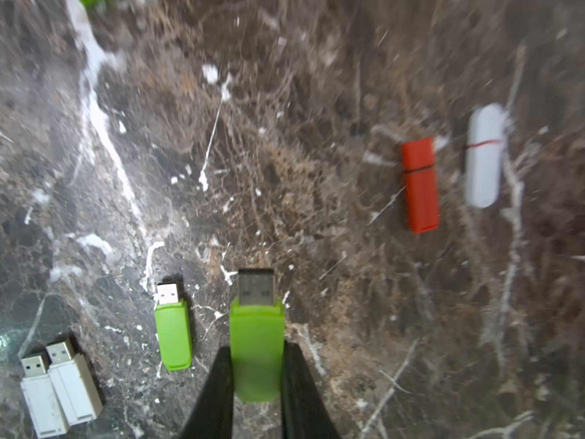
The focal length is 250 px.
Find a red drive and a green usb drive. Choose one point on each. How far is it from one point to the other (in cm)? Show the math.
Red drive: pixel (419, 157), depth ≈ 15.3 cm
Green usb drive: pixel (170, 310), depth ≈ 15.1 cm
Difference across the image ≈ 17.7 cm
Depth difference = 15.3 − 15.1 = 0.2 cm
Distance = √(difference across the image² + depth difference²) = √(17.7² + 0.2²) = 17.7 cm
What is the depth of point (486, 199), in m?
0.162
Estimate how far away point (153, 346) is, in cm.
16.3
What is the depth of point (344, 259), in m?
0.167
